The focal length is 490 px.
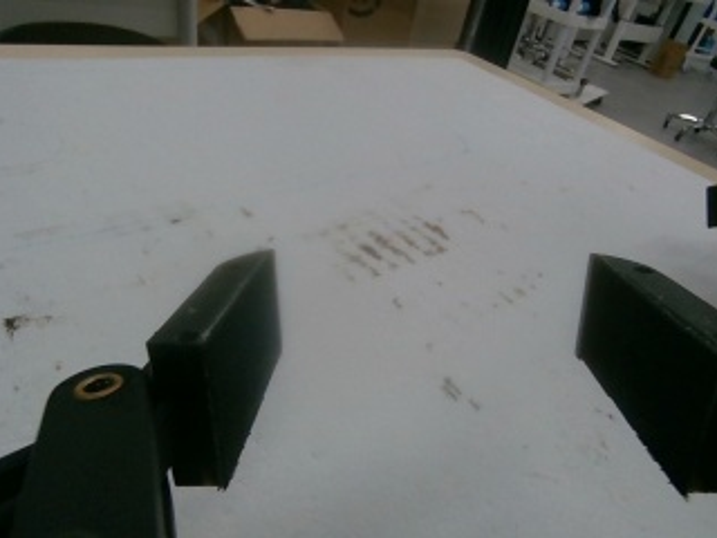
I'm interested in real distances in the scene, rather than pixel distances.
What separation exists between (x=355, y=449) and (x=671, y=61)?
5.402 m

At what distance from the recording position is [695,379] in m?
0.067

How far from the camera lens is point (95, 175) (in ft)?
0.769

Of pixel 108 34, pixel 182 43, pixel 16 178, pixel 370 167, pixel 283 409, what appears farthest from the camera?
pixel 182 43

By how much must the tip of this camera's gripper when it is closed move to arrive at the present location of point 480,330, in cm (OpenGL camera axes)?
(3.5, -1.8, -8.5)

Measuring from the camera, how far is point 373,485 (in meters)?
0.138

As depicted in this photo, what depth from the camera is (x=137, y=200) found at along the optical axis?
0.225 meters

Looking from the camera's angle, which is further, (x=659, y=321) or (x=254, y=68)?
(x=254, y=68)

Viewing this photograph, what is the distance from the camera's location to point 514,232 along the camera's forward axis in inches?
10.51

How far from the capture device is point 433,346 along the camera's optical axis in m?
0.186

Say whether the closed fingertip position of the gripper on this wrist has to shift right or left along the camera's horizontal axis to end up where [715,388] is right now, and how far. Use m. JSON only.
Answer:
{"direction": "right", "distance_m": 0.034}

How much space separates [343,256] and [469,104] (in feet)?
0.920

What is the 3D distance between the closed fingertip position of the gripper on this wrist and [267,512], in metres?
0.069

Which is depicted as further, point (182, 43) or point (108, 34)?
point (182, 43)

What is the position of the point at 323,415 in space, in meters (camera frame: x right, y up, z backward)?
(-0.011, -0.046, -0.153)

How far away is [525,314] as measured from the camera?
210 mm

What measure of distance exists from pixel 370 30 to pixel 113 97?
2.457 m

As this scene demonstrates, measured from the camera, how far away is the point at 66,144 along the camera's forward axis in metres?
0.252

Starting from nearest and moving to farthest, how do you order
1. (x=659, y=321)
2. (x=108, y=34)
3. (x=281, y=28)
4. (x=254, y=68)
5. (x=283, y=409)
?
(x=659, y=321)
(x=283, y=409)
(x=254, y=68)
(x=108, y=34)
(x=281, y=28)

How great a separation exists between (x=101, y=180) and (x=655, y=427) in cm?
23.9

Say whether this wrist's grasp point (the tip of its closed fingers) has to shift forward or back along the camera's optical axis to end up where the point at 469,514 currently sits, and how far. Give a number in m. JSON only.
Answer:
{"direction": "forward", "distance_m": 0.023}

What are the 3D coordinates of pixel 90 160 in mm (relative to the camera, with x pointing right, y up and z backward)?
(-131, 53, -244)

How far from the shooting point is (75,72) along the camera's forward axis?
323 mm

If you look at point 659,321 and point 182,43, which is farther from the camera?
point 182,43

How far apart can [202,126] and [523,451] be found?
250 mm

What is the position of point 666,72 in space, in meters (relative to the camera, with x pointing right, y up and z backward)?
(2.844, 1.809, -4.325)

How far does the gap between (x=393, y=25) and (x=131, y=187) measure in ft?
8.687
